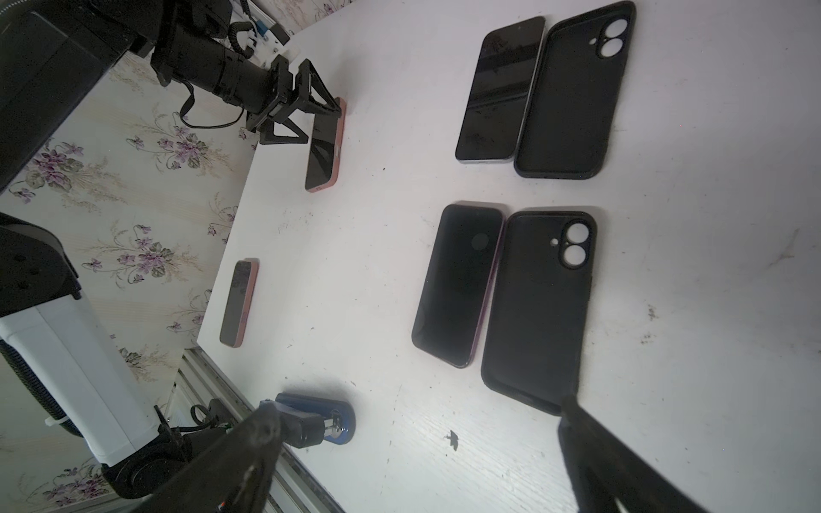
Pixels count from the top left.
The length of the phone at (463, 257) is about 15 centimetres.
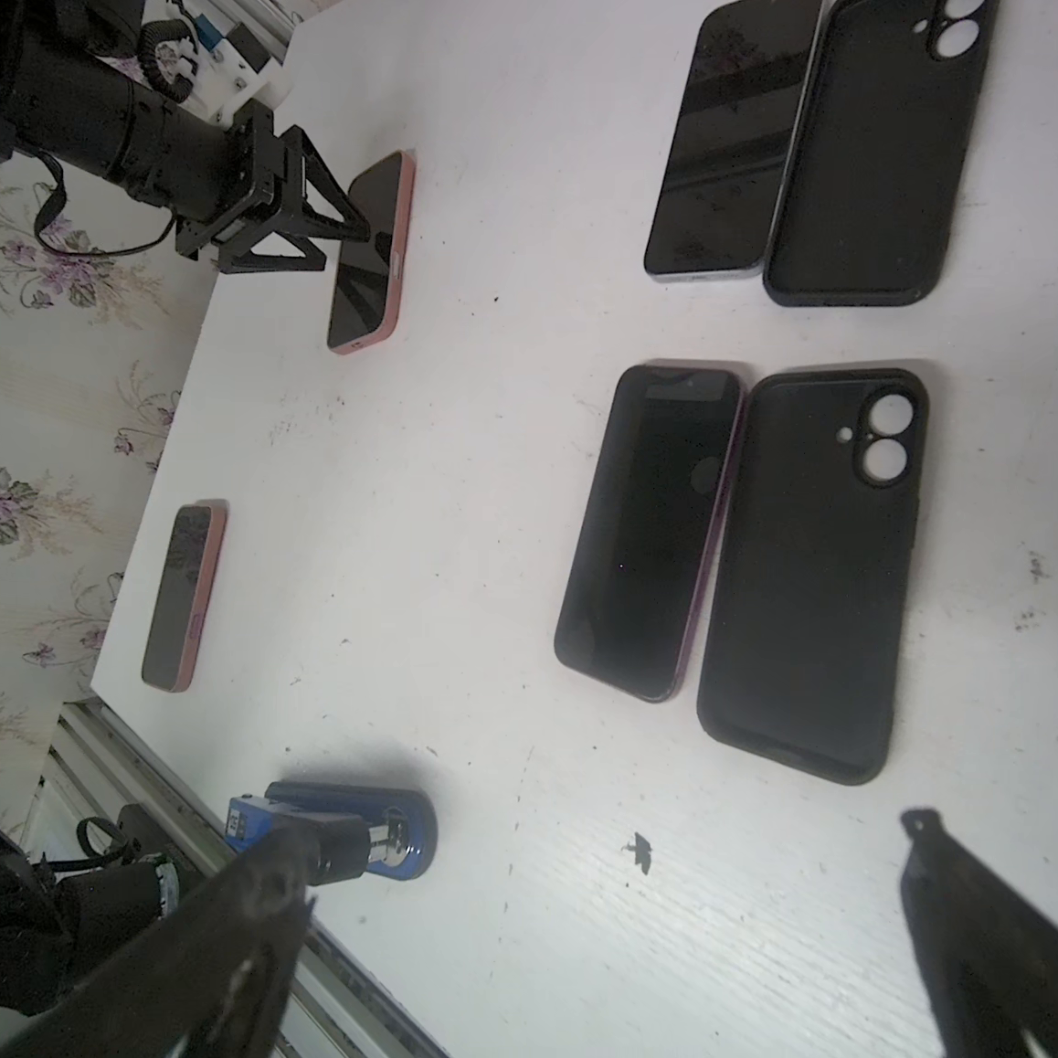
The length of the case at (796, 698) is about 15 centimetres.
